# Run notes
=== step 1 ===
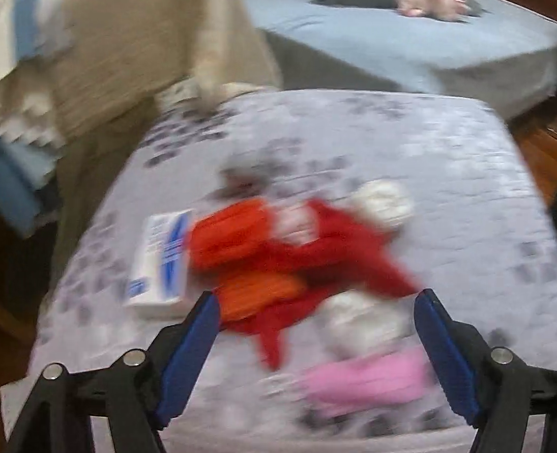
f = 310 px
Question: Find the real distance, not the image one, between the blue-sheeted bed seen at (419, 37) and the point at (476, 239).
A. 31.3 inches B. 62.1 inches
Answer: A.

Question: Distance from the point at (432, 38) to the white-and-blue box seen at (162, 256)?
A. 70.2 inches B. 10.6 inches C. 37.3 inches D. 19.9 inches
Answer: C.

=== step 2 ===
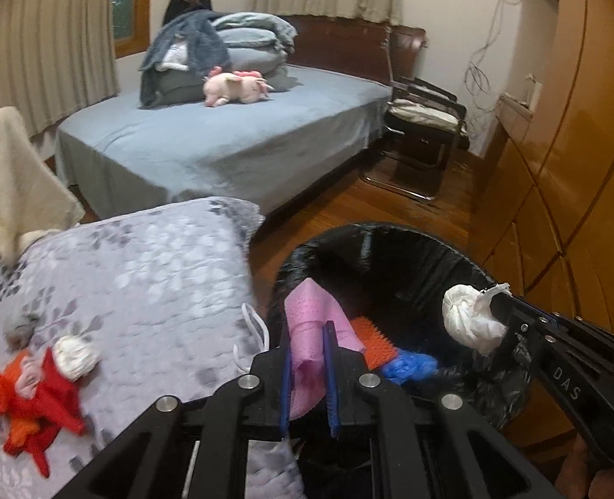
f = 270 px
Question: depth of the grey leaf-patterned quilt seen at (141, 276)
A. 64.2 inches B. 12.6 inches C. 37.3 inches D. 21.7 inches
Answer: B.

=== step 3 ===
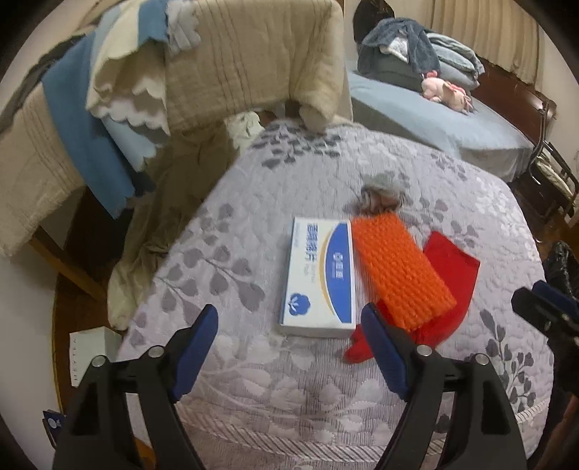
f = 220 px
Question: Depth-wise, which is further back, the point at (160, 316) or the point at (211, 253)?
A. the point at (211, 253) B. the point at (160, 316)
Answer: A.

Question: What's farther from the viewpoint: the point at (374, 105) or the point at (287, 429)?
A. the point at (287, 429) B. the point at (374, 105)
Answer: B.

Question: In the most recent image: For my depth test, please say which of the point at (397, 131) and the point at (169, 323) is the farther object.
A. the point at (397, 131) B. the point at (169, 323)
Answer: A.

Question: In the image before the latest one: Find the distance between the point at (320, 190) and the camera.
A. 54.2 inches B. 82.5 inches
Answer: A.

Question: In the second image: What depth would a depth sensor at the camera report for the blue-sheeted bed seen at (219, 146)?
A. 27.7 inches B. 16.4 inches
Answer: A.

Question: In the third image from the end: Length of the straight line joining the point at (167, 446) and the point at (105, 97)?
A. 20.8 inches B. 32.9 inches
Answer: A.

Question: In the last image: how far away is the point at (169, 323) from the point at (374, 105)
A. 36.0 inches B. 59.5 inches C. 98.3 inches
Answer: A.

